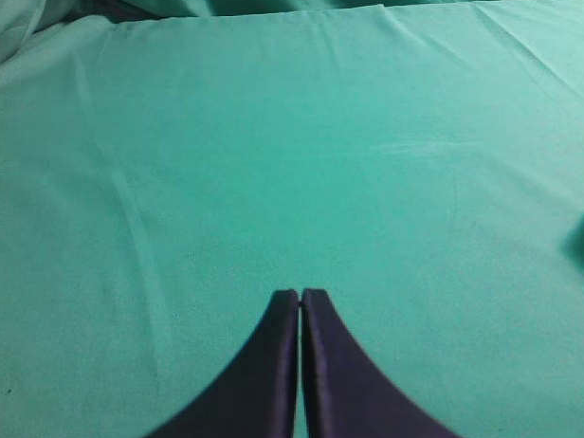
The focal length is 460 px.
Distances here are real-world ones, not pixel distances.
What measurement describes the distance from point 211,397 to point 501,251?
0.27 meters

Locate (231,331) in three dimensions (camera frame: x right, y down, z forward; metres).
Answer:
(-0.034, 0.064, 0.269)

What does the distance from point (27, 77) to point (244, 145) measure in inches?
10.36

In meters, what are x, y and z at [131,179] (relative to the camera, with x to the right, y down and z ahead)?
(-0.127, -0.031, 0.369)

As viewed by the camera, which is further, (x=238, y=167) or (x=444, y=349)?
(x=238, y=167)

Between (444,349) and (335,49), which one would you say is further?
(335,49)

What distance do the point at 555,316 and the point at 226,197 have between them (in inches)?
8.89

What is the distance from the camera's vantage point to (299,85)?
1.513 feet

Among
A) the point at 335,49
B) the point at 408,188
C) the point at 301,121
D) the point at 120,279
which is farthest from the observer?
the point at 335,49

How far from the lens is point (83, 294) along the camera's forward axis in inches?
11.59

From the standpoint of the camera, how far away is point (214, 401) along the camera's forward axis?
7.2 cm

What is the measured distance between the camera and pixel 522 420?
0.23 meters

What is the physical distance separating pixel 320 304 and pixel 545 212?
0.28 metres

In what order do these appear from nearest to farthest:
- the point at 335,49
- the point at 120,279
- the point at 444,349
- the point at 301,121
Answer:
the point at 444,349
the point at 120,279
the point at 301,121
the point at 335,49

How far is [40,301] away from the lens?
29.1 cm

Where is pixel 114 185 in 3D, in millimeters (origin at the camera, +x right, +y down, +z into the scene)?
(-139, -26, 365)

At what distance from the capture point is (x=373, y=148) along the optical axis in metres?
0.39

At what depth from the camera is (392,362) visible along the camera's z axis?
0.821 feet

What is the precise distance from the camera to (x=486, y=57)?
49.4 centimetres

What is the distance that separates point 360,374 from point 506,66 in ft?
1.59

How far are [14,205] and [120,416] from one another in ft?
0.65

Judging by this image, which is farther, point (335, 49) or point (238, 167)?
point (335, 49)

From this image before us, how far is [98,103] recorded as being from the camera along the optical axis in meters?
0.45
